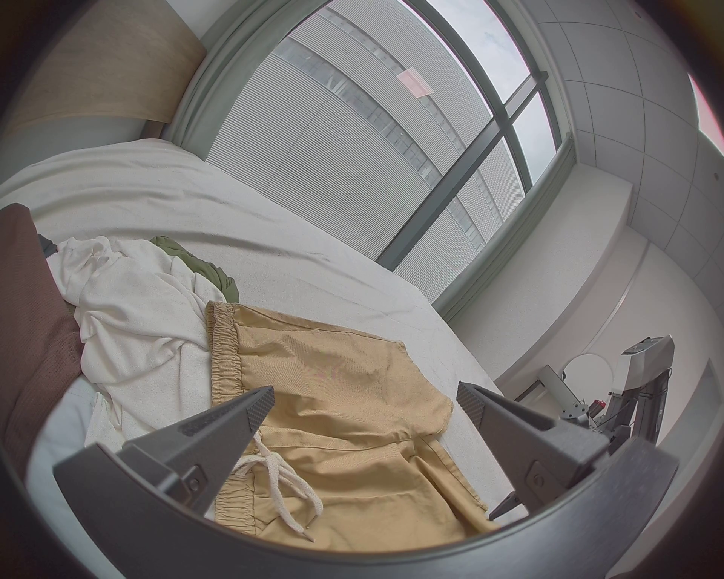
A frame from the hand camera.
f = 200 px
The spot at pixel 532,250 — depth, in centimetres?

157.6 cm

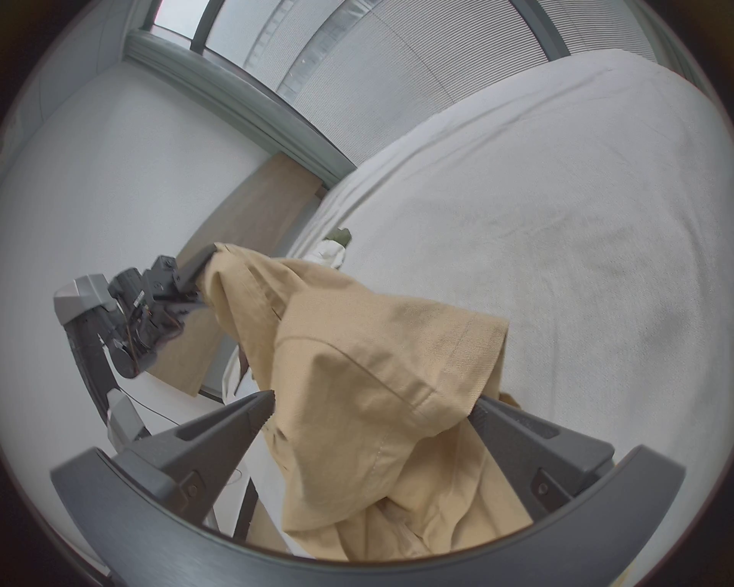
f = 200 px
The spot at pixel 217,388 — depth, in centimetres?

74.7 cm

